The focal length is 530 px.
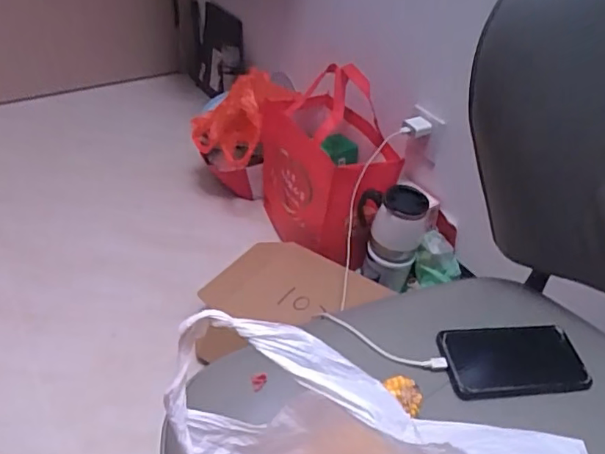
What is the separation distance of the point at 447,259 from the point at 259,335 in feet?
2.858

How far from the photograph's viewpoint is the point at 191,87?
1.814 m

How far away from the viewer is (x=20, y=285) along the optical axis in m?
1.125

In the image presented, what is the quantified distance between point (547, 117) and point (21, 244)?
112.9cm

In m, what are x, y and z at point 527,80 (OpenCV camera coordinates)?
(0.209, -0.136, 0.489)

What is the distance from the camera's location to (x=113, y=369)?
1005 mm

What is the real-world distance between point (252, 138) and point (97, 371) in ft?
1.860

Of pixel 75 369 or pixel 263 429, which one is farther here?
pixel 75 369

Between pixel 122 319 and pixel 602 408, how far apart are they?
2.807 feet

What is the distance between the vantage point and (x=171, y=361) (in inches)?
39.73

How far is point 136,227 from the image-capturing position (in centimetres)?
126.0

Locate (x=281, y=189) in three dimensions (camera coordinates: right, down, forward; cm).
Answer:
(-4.7, -8.3, 119.9)

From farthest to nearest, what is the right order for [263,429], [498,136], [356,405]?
1. [498,136]
2. [263,429]
3. [356,405]

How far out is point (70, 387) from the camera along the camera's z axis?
0.971m

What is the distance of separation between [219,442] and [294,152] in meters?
0.856

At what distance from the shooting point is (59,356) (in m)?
1.005

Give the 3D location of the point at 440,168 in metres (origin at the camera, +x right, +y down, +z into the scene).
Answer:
(0.272, -0.115, 1.048)

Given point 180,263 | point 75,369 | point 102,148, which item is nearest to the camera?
point 75,369

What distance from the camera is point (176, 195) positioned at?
1.430 metres

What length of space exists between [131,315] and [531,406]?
0.807 meters

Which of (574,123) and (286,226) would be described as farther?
(286,226)

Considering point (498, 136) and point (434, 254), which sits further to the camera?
point (434, 254)

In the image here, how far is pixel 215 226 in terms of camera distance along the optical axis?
1304 mm
